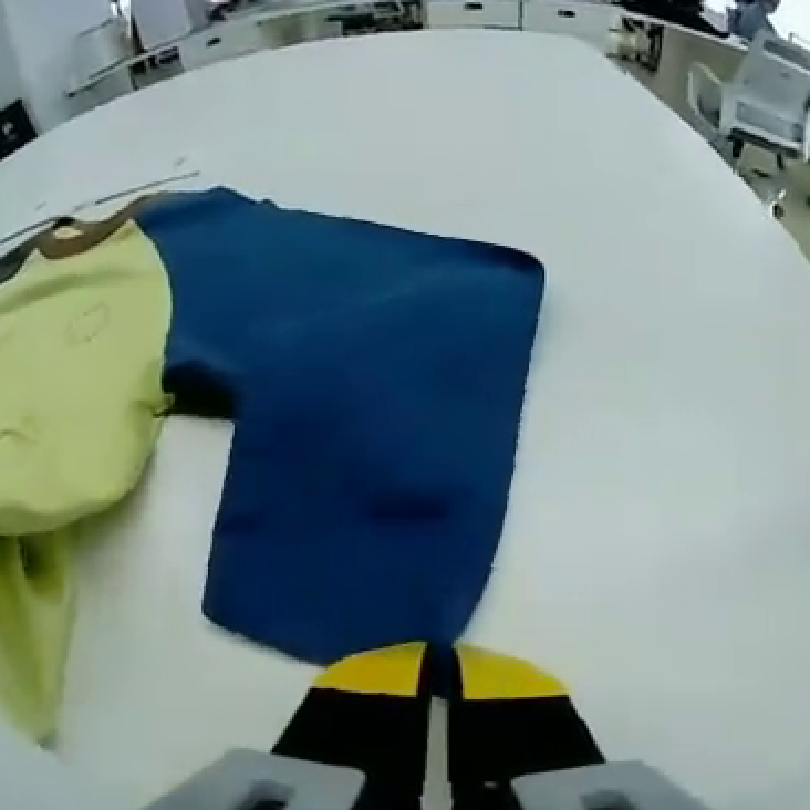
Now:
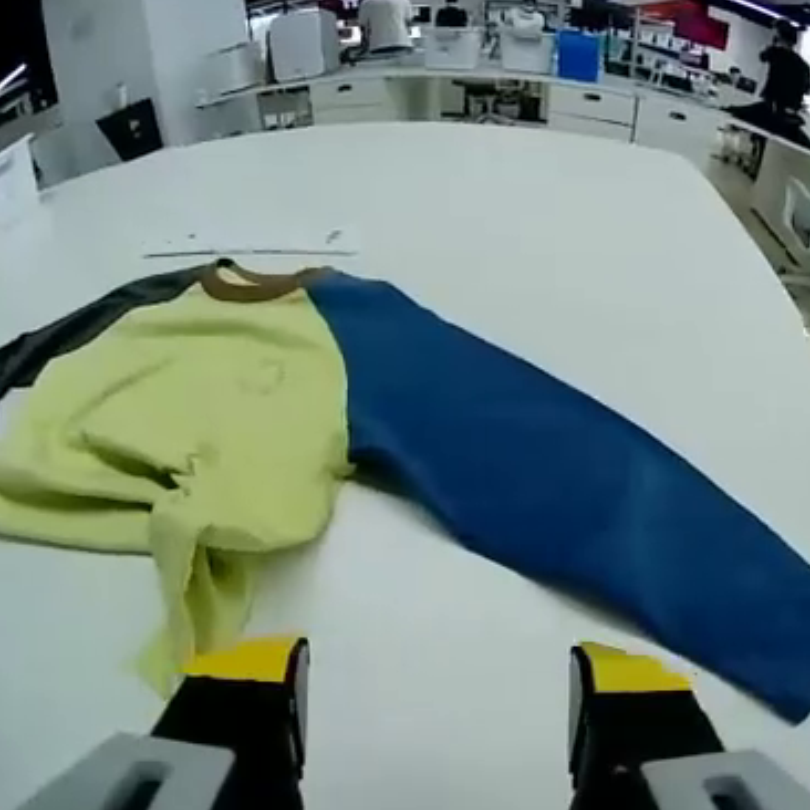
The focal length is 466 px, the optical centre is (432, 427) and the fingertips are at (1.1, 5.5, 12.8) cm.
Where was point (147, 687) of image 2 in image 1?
[0, 719]
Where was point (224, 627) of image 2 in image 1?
[47, 633]
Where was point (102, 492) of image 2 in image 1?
out of view
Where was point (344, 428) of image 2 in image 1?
[161, 354]
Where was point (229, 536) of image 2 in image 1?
[9, 517]
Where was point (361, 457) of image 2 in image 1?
[177, 381]
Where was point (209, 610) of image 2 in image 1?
[26, 619]
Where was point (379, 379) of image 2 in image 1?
[208, 289]
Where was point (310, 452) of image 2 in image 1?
[123, 391]
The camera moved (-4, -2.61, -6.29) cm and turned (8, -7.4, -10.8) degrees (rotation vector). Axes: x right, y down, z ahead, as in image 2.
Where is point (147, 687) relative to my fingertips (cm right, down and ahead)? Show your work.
Match in image 1: (0, 719)
Lens distortion: too large to triangulate
Depth by eye ≈ 16.4 cm
Right of the camera ≈ -13.4 cm
Down from the camera ≈ 12.2 cm
From the fingertips = (right, down, depth) − fingertips = (-13.4, 12.2, 16.4) − (1.1, 5.5, 12.8) = (-14.5, 6.7, 3.6) cm
Between the fingers? no
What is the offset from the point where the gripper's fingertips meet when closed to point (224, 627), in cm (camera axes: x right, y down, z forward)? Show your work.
Match in image 1: (47, 633)
Lens distortion: too large to triangulate
Depth by eye ≈ 18.2 cm
Right of the camera ≈ -9.4 cm
Down from the camera ≈ 9.1 cm
From the fingertips = (right, down, depth) − fingertips = (-9.4, 9.1, 18.2) − (1.1, 5.5, 12.8) = (-10.5, 3.6, 5.4) cm
Between the fingers? no
